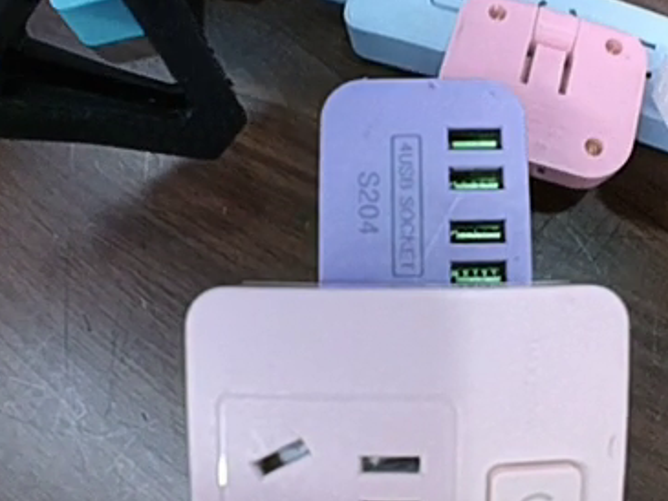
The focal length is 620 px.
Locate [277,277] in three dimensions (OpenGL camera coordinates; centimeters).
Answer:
(-2.0, -1.0, -22.2)

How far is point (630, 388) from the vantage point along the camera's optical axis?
0.652 ft

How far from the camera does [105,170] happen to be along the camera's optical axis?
24.0cm

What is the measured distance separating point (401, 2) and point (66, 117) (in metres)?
0.130

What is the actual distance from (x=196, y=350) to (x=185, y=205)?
0.529 ft

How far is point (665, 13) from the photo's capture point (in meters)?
0.223

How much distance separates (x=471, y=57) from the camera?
0.604 ft

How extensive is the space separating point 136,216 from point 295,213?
0.064m

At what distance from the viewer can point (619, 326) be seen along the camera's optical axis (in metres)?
0.074

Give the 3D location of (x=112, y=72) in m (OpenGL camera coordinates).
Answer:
(-0.057, 0.044, -0.147)

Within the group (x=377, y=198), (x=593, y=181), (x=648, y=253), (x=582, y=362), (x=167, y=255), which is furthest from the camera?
(x=167, y=255)

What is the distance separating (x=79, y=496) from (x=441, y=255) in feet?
0.576

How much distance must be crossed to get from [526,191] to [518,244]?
0.012m

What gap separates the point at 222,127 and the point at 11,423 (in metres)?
0.163

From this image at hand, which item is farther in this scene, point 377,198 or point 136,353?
point 136,353

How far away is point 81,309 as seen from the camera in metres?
0.230

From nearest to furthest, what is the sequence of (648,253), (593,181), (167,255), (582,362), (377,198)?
1. (582,362)
2. (377,198)
3. (593,181)
4. (648,253)
5. (167,255)

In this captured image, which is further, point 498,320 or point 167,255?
point 167,255

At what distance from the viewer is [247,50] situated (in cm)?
24.2

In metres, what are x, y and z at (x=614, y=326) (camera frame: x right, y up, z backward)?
(0.036, -0.010, -0.074)

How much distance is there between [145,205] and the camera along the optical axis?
235 mm

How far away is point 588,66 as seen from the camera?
0.585 feet

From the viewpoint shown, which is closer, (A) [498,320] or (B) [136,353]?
(A) [498,320]
